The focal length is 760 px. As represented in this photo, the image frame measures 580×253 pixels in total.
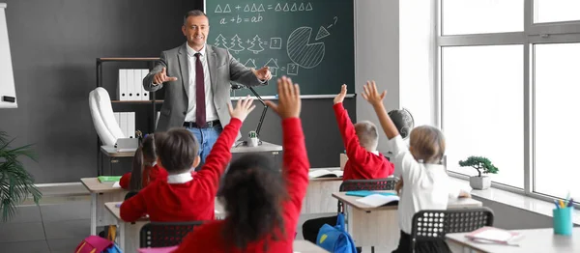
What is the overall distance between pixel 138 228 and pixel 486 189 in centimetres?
288

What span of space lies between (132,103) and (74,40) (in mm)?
940

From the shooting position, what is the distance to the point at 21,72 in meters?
8.16

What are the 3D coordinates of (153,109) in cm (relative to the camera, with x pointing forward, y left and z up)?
(812, 146, 18)

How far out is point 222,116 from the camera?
485 centimetres

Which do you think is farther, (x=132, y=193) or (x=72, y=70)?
(x=72, y=70)

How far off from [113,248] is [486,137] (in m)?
3.67

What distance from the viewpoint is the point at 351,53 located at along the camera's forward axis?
816 cm

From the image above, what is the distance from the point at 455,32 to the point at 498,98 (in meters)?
0.98

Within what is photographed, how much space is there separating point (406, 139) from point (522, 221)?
37.7 inches

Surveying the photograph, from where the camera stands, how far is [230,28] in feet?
26.0

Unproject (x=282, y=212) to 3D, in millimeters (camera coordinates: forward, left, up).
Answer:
(1953, 19, -222)

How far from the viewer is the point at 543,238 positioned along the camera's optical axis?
9.66 ft

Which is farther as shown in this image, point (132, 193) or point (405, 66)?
point (405, 66)

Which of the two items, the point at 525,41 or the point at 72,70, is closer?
the point at 525,41

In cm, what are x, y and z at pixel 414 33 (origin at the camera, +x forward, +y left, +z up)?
(705, -115, 86)

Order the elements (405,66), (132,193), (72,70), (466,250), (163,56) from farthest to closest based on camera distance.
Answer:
(72,70)
(405,66)
(163,56)
(132,193)
(466,250)

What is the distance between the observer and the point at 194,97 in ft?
16.0

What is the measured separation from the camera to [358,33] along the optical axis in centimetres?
808

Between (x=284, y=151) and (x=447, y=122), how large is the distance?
4864 mm

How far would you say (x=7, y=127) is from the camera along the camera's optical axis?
8133 millimetres

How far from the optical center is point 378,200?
3.84m

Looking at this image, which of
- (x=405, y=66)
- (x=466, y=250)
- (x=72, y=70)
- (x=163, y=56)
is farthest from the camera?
(x=72, y=70)
